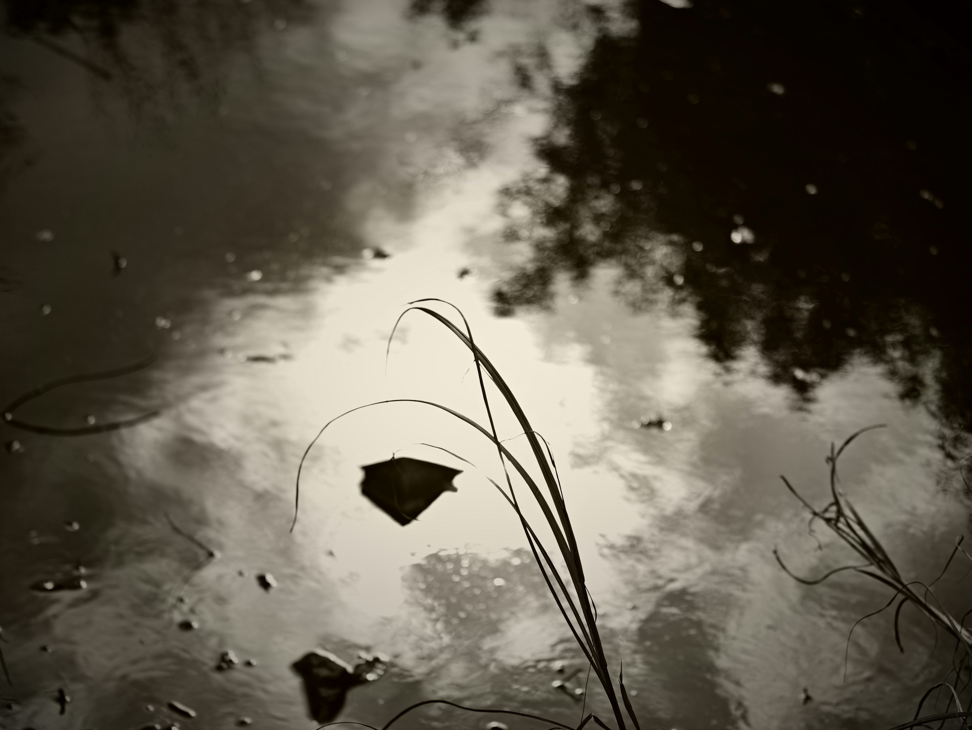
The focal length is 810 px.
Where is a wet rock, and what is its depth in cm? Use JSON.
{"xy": [333, 680], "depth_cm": 78.7}
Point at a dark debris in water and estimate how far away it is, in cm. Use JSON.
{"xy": [406, 486], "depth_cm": 78.7}
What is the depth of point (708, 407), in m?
0.960
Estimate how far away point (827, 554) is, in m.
0.867
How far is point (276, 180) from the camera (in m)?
1.072
